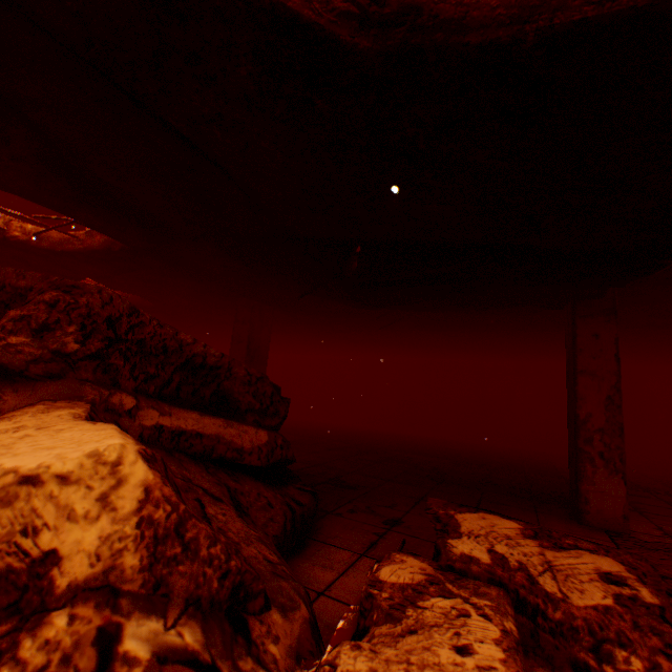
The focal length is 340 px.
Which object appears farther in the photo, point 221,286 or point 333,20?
point 221,286

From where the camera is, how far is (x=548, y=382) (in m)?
10.2

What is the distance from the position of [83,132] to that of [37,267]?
4.42 meters

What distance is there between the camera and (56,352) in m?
1.55

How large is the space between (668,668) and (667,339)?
25.6ft

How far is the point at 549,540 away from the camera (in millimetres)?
1299

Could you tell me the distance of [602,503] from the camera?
130 inches

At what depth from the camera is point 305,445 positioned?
6.66 m

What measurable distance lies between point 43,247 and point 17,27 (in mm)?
3906

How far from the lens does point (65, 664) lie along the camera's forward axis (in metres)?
0.59

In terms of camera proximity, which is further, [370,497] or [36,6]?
[370,497]

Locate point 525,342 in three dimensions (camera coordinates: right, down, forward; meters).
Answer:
(4.42, 0.16, 7.84)

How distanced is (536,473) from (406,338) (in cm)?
398

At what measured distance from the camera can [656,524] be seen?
11.7 feet

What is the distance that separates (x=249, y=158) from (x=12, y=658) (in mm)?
1999

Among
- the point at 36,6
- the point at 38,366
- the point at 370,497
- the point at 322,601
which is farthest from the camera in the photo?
the point at 370,497

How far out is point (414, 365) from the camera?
1222cm

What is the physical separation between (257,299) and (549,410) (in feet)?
30.5

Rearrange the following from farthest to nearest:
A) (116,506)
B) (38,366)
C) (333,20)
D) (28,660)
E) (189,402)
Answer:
(189,402)
(38,366)
(333,20)
(116,506)
(28,660)

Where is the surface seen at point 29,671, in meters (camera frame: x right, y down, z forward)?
(-0.52, 0.57, 0.57)

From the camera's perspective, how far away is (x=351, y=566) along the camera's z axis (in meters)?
2.06

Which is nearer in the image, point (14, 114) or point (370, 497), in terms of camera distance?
point (14, 114)

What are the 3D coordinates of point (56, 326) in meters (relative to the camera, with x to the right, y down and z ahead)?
(-1.28, -0.05, 1.53)
